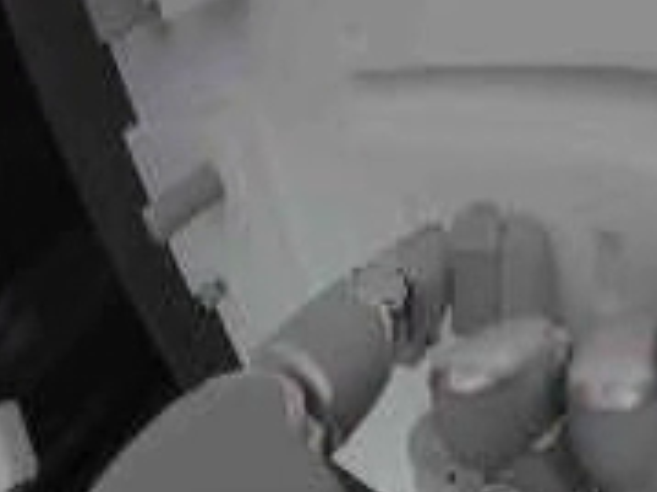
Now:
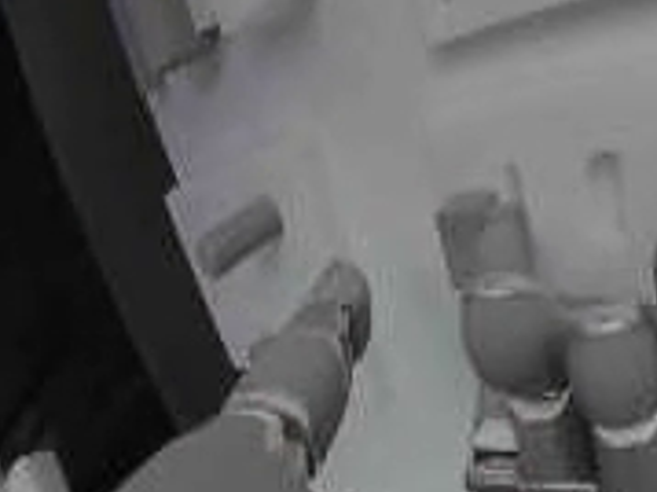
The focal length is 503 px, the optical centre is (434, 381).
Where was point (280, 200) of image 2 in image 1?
[223, 169]
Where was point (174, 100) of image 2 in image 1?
[131, 49]
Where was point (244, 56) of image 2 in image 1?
[190, 28]
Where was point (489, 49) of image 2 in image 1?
[402, 80]
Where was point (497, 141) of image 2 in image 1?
[404, 171]
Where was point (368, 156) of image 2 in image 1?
[300, 146]
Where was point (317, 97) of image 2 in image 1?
[255, 83]
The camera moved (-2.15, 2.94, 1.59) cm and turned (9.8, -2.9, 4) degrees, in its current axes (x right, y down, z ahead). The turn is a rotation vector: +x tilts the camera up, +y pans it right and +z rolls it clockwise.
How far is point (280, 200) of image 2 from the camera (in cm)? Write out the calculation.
In image 1: (223, 169)
Lens distortion: too large to triangulate
Depth by eye ≈ 20.2 cm
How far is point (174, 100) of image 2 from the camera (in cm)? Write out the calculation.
In image 1: (131, 49)
Lens distortion: too large to triangulate
Depth by eye ≈ 23.9 cm
